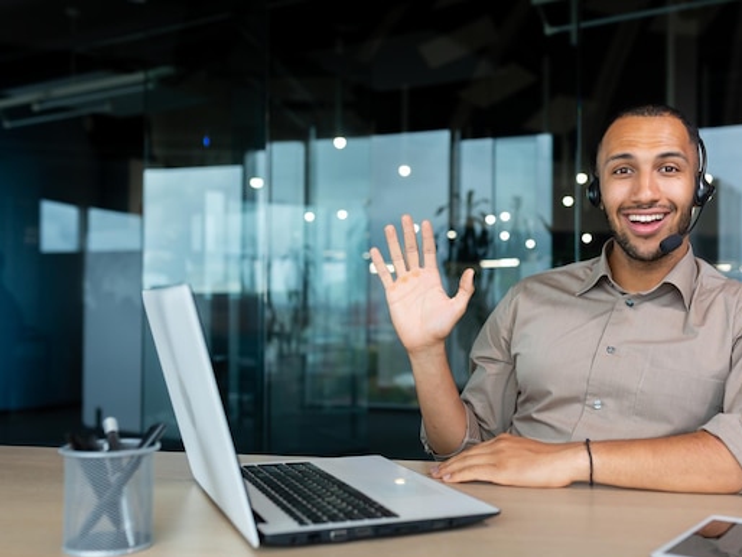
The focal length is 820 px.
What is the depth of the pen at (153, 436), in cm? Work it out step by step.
Edge pixels: (163, 422), (143, 448)
True size across the view: about 3.8 cm
Size in pixels = sqrt((163 - 143)^2 + (448 - 422)^2) = 33 px
Distance from the camera = focal length * true size / size in pixels = 820 * 3.8 / 33 = 94.4 cm
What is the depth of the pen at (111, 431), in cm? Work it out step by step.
Edge pixels: (108, 416), (115, 450)
True size across the view: about 4.0 cm
Size in pixels = sqrt((115 - 108)^2 + (450 - 416)^2) = 35 px
Distance from the camera = focal length * true size / size in pixels = 820 * 4.0 / 35 = 93.7 cm
